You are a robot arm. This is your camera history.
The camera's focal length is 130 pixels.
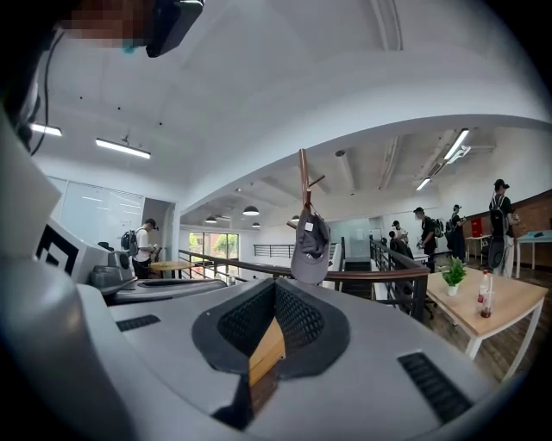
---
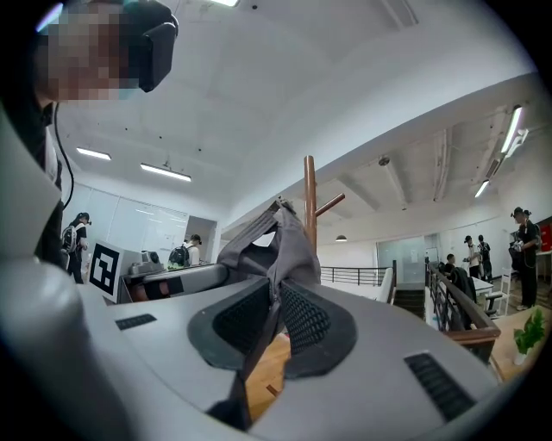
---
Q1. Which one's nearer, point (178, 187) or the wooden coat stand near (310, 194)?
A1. The wooden coat stand near (310, 194).

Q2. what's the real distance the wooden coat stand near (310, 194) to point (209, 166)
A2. 3.71 metres.

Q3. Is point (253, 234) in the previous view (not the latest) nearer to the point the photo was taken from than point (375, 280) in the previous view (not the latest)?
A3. No.

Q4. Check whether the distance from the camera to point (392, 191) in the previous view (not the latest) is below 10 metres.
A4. Yes.

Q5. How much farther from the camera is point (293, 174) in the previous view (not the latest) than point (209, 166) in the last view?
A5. 1.04 metres.

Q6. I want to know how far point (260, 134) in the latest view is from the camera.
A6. 2.38 metres.

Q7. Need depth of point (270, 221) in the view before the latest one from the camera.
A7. 6.70 metres.

